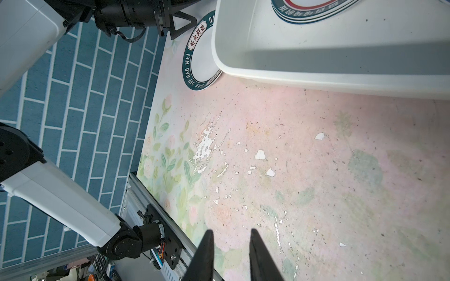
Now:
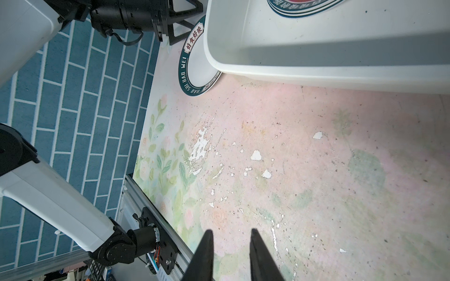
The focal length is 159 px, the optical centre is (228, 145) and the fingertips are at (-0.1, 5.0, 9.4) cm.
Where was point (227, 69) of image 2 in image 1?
[234, 72]
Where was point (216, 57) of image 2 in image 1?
[223, 60]
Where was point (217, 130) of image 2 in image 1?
[221, 130]
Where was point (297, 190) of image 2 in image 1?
[299, 188]
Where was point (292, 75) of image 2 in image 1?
[296, 80]
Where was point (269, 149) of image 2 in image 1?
[273, 149]
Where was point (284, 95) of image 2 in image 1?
[288, 97]
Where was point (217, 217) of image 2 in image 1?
[221, 214]
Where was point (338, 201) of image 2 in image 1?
[338, 198]
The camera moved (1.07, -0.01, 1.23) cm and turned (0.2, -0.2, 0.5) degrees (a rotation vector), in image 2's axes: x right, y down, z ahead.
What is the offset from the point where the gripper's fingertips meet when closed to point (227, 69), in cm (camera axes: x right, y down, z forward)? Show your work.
In image 1: (234, 72)
Lens distortion: small
With the camera's turn undone = (234, 72) rotated by (-0.2, 0.2, -0.5) degrees = (234, 73)
Disparity in x = 234 − 227 = 7 px, too small to triangulate
Estimated depth ≈ 21.2 cm
Right of the camera ≈ -0.1 cm
Down from the camera ≈ -9.6 cm
Offset = (right, down, depth) − fingertips = (-0.1, -9.6, 21.2) − (-0.1, 5.0, 9.4) = (0.0, -14.6, 11.8) cm
Is that point where the fingertips would close? no
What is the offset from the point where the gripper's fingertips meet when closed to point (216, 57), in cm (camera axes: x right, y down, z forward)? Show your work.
In image 1: (223, 60)
Lens distortion: small
With the camera's turn undone = (223, 60) rotated by (-0.2, 0.2, -0.5) degrees = (223, 61)
Disparity in x = 223 − 216 = 7 px, too small to triangulate
Estimated depth ≈ 24.1 cm
Right of the camera ≈ -1.8 cm
Down from the camera ≈ -12.6 cm
Offset = (right, down, depth) − fingertips = (-1.8, -12.6, 24.1) − (-0.1, 5.0, 9.4) = (-1.7, -17.6, 14.7) cm
Is that point where the fingertips would close? no
